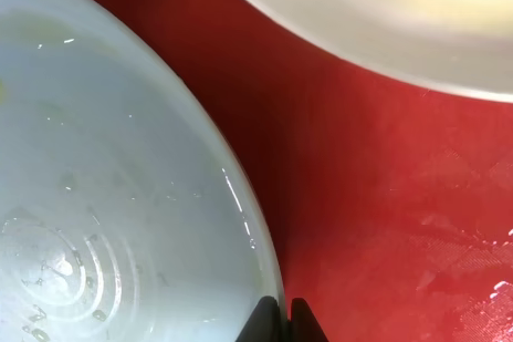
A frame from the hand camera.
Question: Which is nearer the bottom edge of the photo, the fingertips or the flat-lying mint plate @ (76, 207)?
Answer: the fingertips

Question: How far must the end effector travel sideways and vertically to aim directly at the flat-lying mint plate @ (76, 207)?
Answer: left 2.5 inches / up 0.7 inches

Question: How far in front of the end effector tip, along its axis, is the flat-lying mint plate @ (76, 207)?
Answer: 1.0 inches

